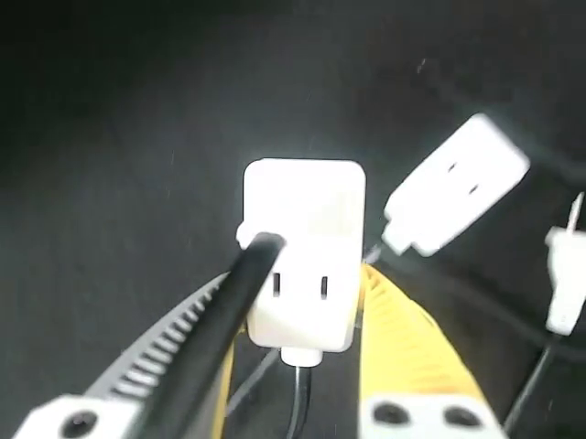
How far away from the viewer does the white outlet socket near 304,210 sit? Give it in mm. Answer in JSON.
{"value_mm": 109}
How far away from the viewer does pixel 315,412 sit? Give it in mm. Answer in JSON.
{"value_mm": 200}
How far away from the viewer does pixel 354,105 sit? Give it in mm. Answer in JSON.
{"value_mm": 191}
How far away from the viewer does pixel 510,155 sit? Give it in mm. Answer in JSON.
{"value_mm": 160}
How far away from the viewer does pixel 395,175 sit? Give it in mm. Answer in JSON.
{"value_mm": 188}
